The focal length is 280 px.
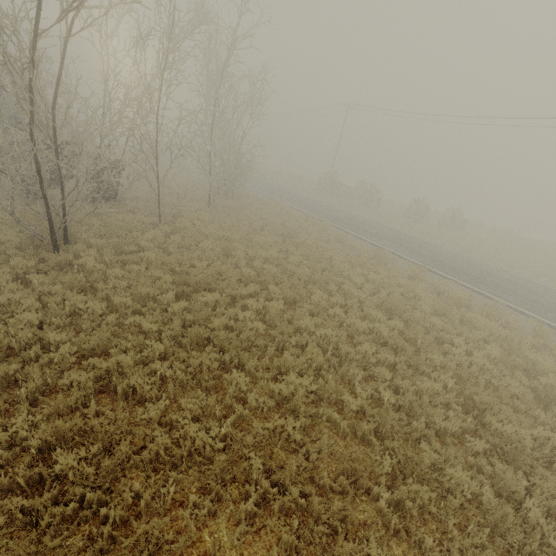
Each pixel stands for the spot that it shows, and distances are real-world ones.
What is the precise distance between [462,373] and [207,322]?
6915 millimetres

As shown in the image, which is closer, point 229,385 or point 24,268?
point 229,385

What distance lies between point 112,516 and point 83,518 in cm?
44

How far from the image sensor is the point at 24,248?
985 cm

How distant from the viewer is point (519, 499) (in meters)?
4.78

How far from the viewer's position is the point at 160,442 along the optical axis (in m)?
4.34

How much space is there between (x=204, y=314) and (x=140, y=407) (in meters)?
2.83

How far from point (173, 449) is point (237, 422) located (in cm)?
123

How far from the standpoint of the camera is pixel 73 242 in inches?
426

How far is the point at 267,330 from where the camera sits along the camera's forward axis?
8164 mm

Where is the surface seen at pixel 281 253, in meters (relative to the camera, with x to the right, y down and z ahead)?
(0.19, -1.23, 13.76)

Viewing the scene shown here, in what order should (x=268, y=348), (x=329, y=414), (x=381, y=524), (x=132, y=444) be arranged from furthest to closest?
(x=268, y=348), (x=329, y=414), (x=132, y=444), (x=381, y=524)

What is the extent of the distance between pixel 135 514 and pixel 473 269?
19.6 m

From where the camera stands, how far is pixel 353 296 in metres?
10.0

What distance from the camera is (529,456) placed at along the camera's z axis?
5441mm

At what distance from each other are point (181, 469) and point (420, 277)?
1351 centimetres

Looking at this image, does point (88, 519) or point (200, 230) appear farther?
point (200, 230)

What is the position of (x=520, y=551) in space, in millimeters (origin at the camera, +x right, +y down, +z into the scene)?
(3661, 4119, 4191)

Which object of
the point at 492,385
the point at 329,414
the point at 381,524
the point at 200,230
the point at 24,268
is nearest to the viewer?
the point at 381,524

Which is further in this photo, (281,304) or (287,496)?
(281,304)

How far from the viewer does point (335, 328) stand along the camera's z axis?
27.6 feet
